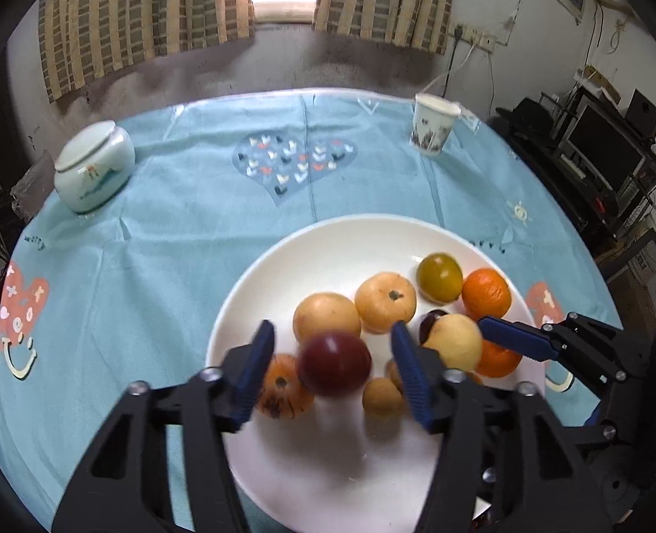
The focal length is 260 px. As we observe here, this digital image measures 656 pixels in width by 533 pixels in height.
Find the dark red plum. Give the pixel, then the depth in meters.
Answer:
(334, 364), 0.121 meters

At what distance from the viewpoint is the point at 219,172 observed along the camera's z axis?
287mm

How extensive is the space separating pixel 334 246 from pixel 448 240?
0.102 meters

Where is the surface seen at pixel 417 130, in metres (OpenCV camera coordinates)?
(0.133, -0.201, 0.333)

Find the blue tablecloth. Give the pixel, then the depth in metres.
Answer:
(183, 226), 0.236 metres

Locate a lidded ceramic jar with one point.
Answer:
(93,171)

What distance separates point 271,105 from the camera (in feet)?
1.270

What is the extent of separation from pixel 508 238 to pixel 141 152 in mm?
540

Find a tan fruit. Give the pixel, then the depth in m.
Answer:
(326,322), 0.159 m

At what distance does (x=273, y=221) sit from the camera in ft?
0.827

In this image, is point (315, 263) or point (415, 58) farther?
point (415, 58)

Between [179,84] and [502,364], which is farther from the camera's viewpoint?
[179,84]

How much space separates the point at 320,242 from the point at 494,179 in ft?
1.036

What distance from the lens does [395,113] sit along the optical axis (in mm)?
410

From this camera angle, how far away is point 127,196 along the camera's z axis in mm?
253

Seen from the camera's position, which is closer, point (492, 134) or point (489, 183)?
point (489, 183)

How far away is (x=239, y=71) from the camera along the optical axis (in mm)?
688

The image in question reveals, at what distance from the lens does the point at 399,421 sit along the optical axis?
15.5cm

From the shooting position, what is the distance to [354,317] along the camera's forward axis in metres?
0.168

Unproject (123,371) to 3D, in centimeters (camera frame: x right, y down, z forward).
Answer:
(-16.6, 8.7, 15.1)

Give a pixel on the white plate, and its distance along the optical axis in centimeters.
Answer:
(247, 293), 17.2 centimeters

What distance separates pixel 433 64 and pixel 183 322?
1.130m
